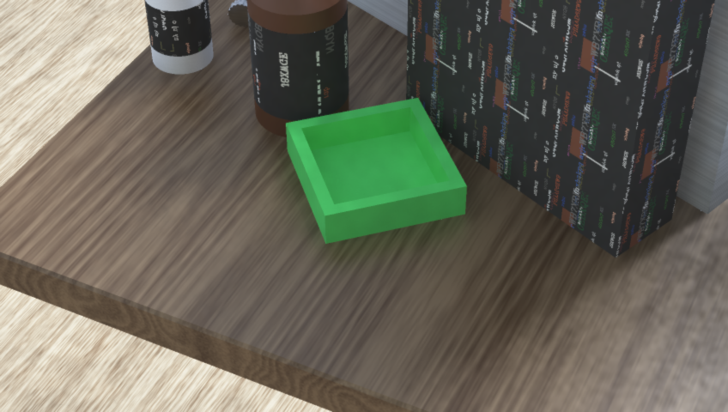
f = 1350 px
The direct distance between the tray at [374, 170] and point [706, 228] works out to 20.7 centimeters.
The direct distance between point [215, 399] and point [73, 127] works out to 107.0 centimeters.
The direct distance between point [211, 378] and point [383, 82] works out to 109.1 centimeters.
